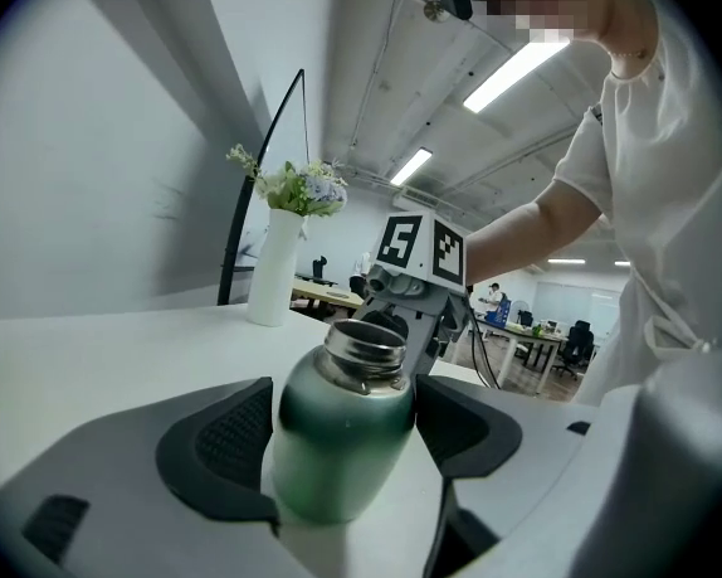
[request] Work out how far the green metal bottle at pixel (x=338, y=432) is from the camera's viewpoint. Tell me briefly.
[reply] About 0.078 m.
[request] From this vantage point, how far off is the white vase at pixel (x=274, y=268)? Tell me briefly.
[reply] It's 0.357 m away.
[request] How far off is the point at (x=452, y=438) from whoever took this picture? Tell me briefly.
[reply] It's roughly 0.075 m from the lens.
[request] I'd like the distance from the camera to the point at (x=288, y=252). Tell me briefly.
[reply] 0.368 m or so.
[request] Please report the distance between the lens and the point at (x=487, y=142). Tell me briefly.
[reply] That's 2.228 m.
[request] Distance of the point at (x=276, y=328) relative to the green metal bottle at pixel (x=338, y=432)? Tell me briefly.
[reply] Somewhere around 0.336 m.
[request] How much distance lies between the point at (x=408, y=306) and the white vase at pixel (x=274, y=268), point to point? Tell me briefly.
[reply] Around 0.283 m, point to point.
